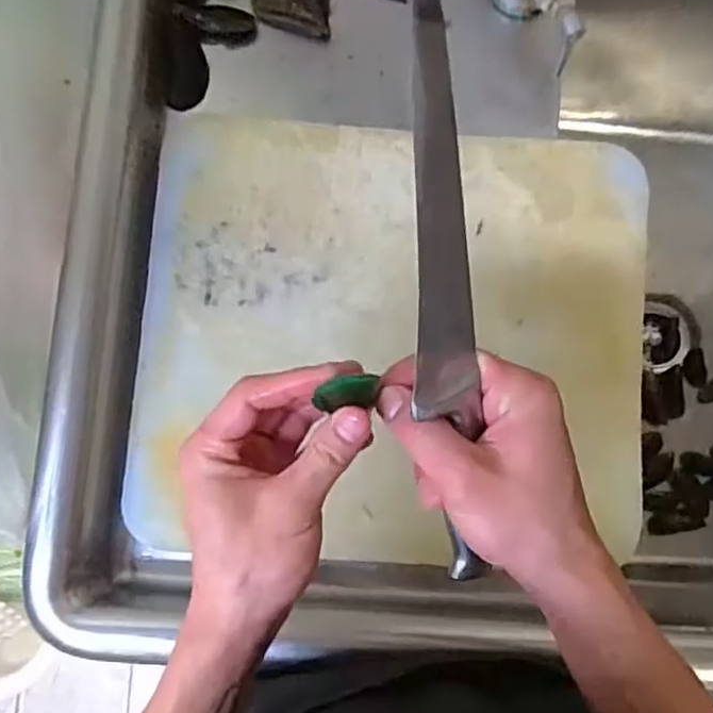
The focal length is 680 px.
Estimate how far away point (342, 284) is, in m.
0.524
